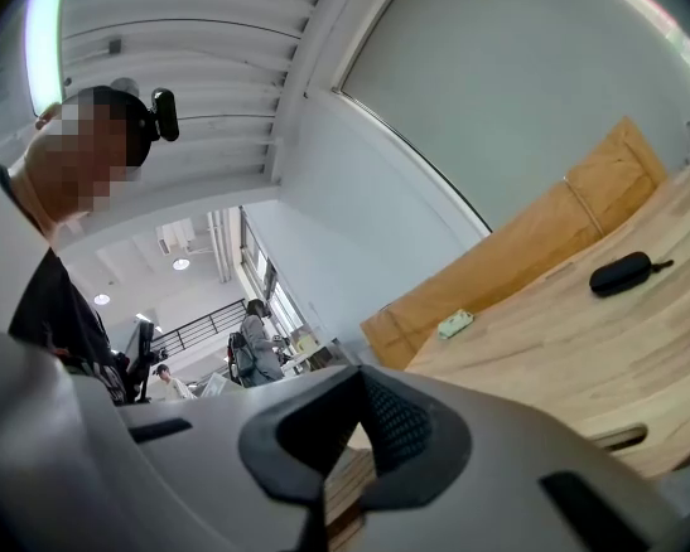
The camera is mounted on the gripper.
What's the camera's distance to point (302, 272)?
220cm
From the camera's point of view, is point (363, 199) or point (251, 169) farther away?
point (251, 169)
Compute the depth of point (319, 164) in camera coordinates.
138cm
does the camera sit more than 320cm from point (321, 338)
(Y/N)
N
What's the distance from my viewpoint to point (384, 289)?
132cm
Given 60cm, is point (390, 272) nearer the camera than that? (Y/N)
N
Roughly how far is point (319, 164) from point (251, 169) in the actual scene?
99cm
